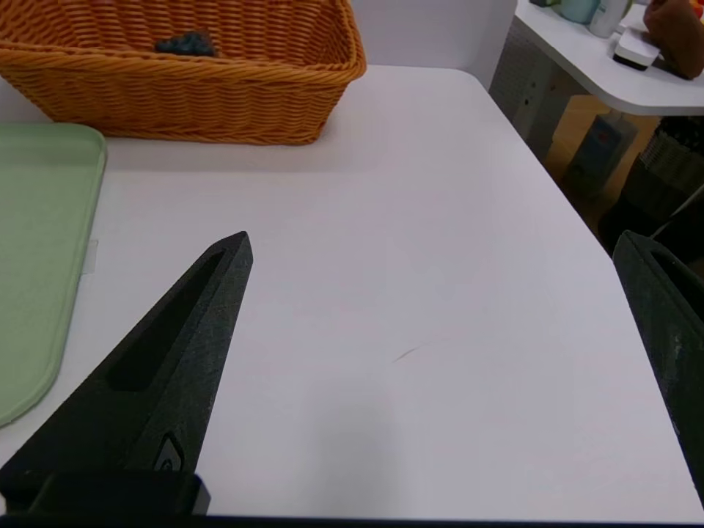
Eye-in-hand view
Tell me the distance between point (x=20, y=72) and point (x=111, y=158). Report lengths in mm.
80 millimeters.

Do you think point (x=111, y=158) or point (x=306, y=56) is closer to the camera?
Point (x=111, y=158).

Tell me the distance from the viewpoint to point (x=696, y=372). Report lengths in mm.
79 millimeters.

